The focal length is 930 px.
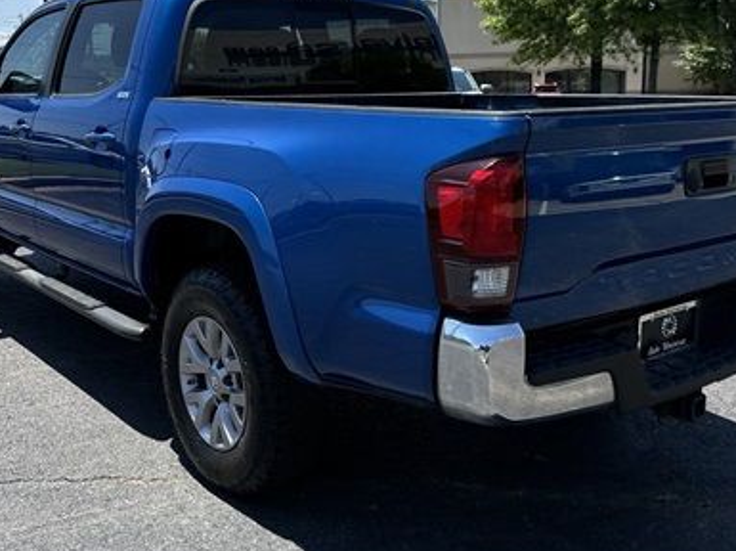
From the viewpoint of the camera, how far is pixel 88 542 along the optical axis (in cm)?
331

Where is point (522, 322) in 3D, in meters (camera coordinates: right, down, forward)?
(0.45, 0.13, 2.73)

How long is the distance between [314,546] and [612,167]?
1657 millimetres

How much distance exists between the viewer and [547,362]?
9.13 ft

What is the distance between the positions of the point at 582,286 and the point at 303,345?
925 mm

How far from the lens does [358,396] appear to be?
3.46 m

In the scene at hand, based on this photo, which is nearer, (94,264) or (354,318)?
(354,318)

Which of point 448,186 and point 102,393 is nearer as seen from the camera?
point 448,186

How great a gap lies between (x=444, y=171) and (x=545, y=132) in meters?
0.30

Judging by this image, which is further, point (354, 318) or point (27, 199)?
point (27, 199)

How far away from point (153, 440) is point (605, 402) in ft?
7.16

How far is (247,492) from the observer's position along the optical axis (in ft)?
11.7

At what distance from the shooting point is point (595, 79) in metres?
30.6

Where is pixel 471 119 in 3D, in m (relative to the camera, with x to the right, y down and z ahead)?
(0.29, -0.44, 2.59)

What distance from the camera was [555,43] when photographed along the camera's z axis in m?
27.4

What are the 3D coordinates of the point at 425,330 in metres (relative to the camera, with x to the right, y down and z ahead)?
(0.17, 0.16, 2.72)

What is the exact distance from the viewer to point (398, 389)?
9.46 feet

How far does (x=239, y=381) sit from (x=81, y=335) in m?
2.61

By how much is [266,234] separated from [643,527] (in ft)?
5.69

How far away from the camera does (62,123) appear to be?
461 centimetres

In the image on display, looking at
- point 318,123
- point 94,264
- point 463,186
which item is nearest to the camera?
point 463,186

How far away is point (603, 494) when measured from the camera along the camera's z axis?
12.2 ft

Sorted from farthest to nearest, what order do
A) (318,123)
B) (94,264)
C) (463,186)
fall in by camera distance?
(94,264), (318,123), (463,186)
